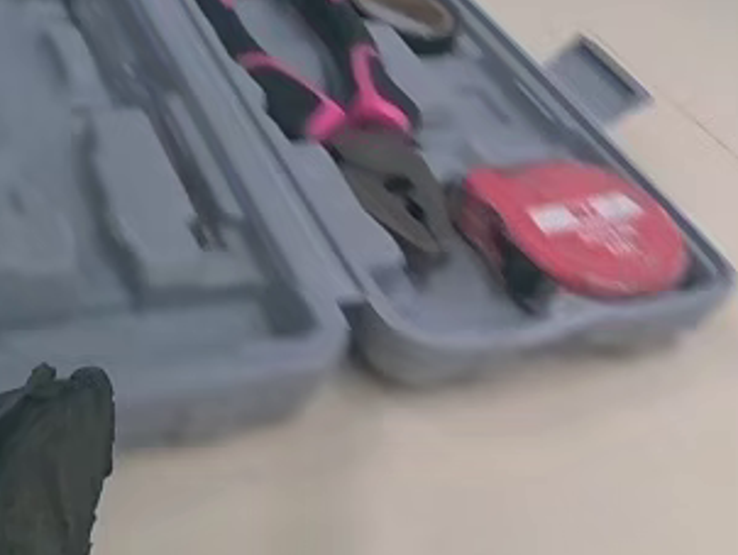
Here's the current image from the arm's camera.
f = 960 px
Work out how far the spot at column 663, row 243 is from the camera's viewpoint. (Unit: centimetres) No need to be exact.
It's about 27 centimetres away.
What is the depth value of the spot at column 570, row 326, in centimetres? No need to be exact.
Somewhere near 24 centimetres.
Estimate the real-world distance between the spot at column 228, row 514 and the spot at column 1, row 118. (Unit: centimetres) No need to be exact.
Somewhere around 13 centimetres.
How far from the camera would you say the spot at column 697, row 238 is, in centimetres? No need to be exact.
Approximately 28 centimetres.
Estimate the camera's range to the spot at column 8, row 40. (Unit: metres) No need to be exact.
The spot at column 8, row 40 sits about 0.28 metres away.
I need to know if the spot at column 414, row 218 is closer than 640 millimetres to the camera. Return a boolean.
True
